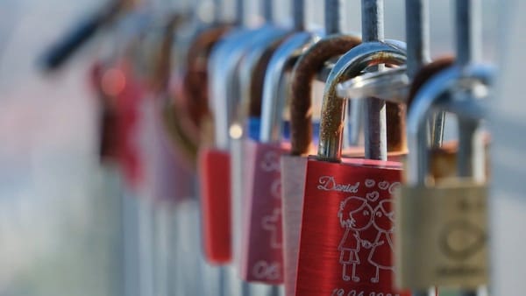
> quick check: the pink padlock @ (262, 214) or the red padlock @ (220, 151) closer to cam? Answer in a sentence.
The nearer to the camera, of the pink padlock @ (262, 214) and the red padlock @ (220, 151), is the pink padlock.
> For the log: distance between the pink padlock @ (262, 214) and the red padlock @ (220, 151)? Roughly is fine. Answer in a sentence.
The red padlock @ (220, 151) lies at a distance from the pink padlock @ (262, 214) of about 82 millimetres.
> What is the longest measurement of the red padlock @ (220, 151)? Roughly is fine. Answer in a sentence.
The length of the red padlock @ (220, 151) is about 72 millimetres.
